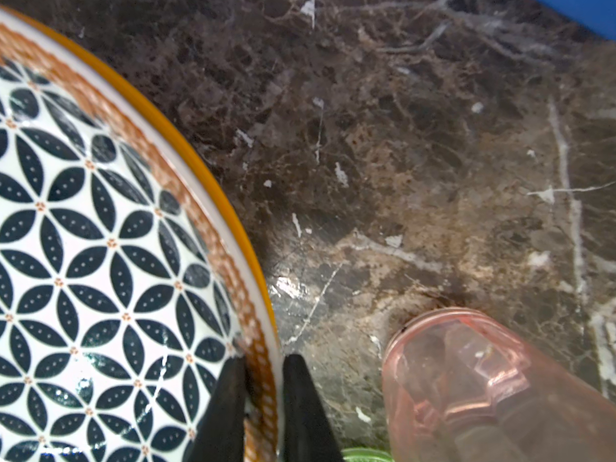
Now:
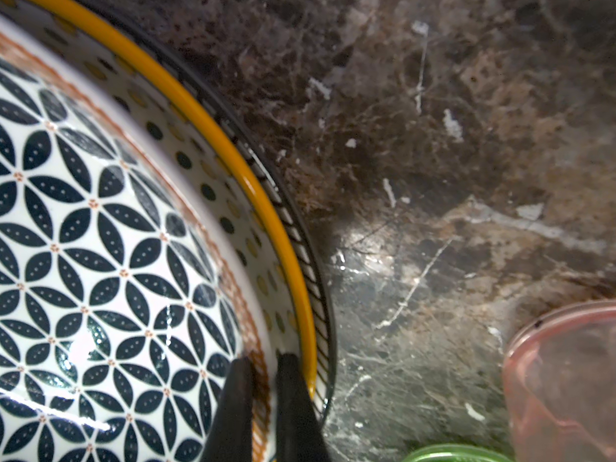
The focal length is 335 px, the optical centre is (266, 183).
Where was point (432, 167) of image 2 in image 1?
[327, 205]
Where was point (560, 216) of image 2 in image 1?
[413, 244]
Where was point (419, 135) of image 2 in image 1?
[318, 180]
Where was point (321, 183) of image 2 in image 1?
[243, 215]
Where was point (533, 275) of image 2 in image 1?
[398, 290]
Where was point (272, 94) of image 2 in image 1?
[205, 139]
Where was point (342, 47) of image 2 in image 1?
[262, 109]
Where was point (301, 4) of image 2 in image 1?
[232, 73]
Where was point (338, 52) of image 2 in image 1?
[260, 112]
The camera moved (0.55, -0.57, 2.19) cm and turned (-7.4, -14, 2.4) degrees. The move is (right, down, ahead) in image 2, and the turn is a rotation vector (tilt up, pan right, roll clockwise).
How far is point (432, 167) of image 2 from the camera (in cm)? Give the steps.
Same point in image 1: (327, 205)
Lens distortion: small
With the camera's turn undone = (327, 205) rotated by (7.4, 14, -2.4) degrees = (418, 157)
Shift in x = 418 − 432 = -14 px
Pixels from centre = 418 − 266 = 152 px
Depth = (focal length × move right − pixels from centre × move ahead) / shift = (335 × 0.55 − 152 × 2.19) / (-14) = (184.25 − 332.88) / (-14) = -148.63 / (-14) = 10.6 cm
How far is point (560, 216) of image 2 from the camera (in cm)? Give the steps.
Same point in image 1: (413, 244)
Lens distortion: small
With the camera's turn undone = (413, 244) rotated by (7.4, 14, -2.4) degrees = (523, 197)
Shift in x = 523 − 560 = -37 px
Pixels from centre = 523 − 266 = 257 px
Depth = (focal length × move right − pixels from centre × move ahead) / shift = (335 × 0.55 − 257 × 2.19) / (-37) = (184.25 − 562.83) / (-37) = -378.58 / (-37) = 10.2 cm
